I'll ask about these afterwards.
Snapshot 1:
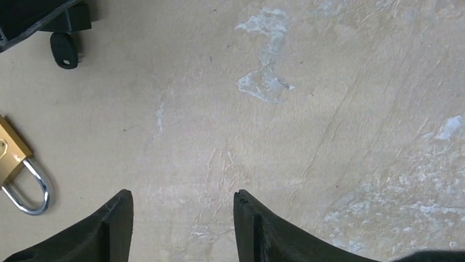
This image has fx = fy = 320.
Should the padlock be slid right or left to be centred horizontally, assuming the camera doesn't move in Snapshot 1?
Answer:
right
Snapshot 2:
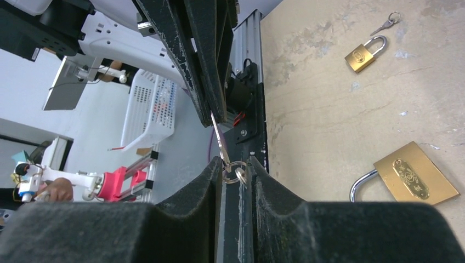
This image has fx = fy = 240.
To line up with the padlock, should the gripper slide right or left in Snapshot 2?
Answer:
right
